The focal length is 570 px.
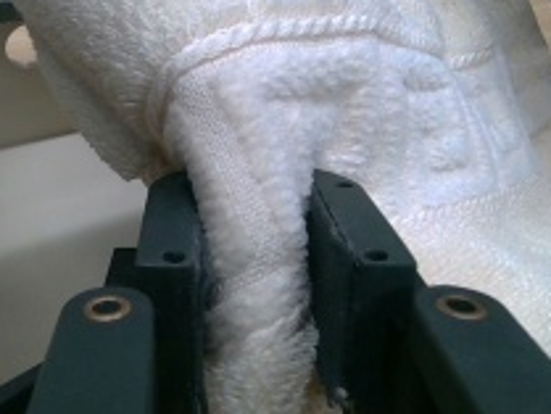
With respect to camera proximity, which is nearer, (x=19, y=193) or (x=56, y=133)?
(x=19, y=193)

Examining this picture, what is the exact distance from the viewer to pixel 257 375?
8.8cm

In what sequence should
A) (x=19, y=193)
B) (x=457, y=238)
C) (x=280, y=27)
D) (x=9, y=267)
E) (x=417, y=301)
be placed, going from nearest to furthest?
(x=417, y=301) < (x=280, y=27) < (x=457, y=238) < (x=9, y=267) < (x=19, y=193)

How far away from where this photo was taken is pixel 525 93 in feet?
0.66

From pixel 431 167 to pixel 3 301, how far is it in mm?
196

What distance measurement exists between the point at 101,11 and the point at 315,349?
6.3 centimetres

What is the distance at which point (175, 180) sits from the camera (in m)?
0.10

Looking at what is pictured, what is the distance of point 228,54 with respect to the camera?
92 millimetres

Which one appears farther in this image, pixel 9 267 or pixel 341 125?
pixel 9 267

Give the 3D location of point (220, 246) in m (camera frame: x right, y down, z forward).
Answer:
(-0.009, 0.006, 0.090)

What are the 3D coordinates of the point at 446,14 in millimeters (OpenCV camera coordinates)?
(52, -60, 184)

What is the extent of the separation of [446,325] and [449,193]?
74 millimetres

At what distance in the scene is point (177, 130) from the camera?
9.2 centimetres

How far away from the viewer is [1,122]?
287 millimetres

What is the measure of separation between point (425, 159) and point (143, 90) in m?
0.07

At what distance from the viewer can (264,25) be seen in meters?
0.10

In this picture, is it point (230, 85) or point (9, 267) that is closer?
point (230, 85)

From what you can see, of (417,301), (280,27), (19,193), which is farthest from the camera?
(19,193)

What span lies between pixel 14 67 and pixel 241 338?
24.2cm

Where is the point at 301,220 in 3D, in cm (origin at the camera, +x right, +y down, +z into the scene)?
(0.4, 0.2, 9.6)

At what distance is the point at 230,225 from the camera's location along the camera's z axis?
0.09 metres

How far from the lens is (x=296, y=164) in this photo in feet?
0.32

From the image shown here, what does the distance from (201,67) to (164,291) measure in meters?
0.04
